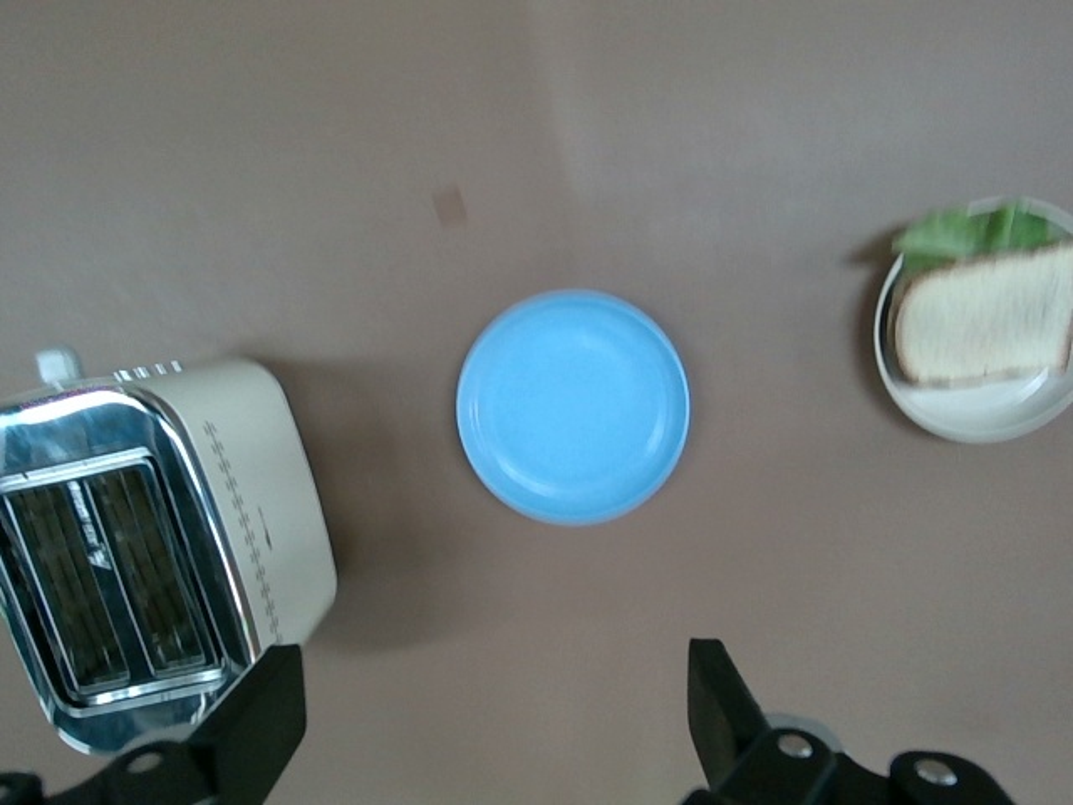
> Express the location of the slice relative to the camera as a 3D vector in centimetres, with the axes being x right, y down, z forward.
(37.3, -7.6, 54.6)
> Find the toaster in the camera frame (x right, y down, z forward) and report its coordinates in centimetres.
(-25.1, 9.5, 42.9)
